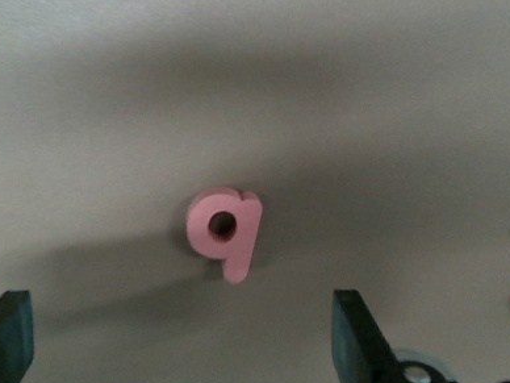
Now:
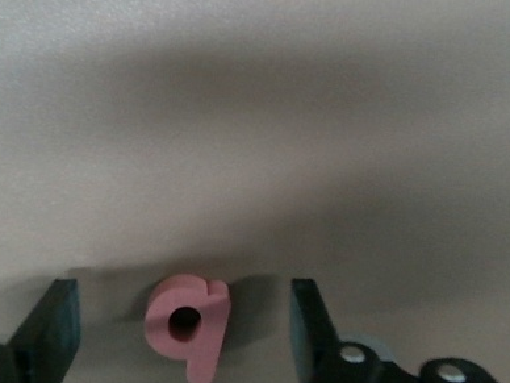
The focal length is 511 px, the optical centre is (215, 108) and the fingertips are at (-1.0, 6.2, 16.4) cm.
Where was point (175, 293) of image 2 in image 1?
[213, 200]
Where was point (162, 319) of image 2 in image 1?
[202, 222]
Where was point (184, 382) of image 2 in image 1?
[222, 279]
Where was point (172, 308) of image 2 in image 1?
[211, 213]
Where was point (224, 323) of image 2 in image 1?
[256, 225]
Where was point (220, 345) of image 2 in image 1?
[252, 245]
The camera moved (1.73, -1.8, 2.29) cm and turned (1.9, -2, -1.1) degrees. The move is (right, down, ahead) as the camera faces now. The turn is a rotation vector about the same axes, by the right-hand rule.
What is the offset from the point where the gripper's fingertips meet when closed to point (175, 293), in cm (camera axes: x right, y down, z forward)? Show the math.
In image 1: (213, 200)
Lens distortion: small
Corrected for the turn = (213, 200) rotated by (-1.9, 2, 1.1) degrees = (229, 218)
Disparity in y = 218 − 293 = -75 px
Pixels from centre = 218 − 108 = 110 px
Depth = (focal length × move down − pixels from centre × move ahead) / disparity = (511 × (-1.8) − 110 × 2.29) / (-75) = (-919.8 − 251.9) / (-75) = -1171.7 / (-75) = 15.6 cm
Right of the camera = (x − centre x) × depth / focal length = (175 − 215) × 15.6 / 511 = -1.2 cm
Down from the camera = (y − centre y) × depth / focal length = (293 − 108) × 15.6 / 511 = 5.6 cm
Offset = (right, down, depth) − fingertips = (-1.2, 5.6, 15.6) − (-1.0, 6.2, 16.4) = (-0.2, -0.6, -0.8) cm
Between the fingers? yes
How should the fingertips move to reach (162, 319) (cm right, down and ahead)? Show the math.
In image 1: (202, 222)
Lens distortion: small
Corrected for the turn = (202, 222) rotated by (-1.9, 2, 1.1) degrees = (217, 240)
Disparity in y = 240 − 319 = -79 px
Pixels from centre = 240 − 108 = 132 px
Depth = (focal length × move down − pixels from centre × move ahead) / disparity = (511 × (-1.8) − 132 × 2.29) / (-79) = (-919.8 − 302.28) / (-79) = -1222.08 / (-79) = 15.5 cm
Right of the camera = (x − centre x) × depth / focal length = (162 − 215) × 15.5 / 511 = -1.6 cm
Down from the camera = (y − centre y) × depth / focal length = (319 − 108) × 15.5 / 511 = 6.4 cm
Offset = (right, down, depth) − fingertips = (-1.6, 6.4, 15.5) − (-1.0, 6.2, 16.4) = (-0.6, 0.2, -0.9) cm
Between the fingers? yes
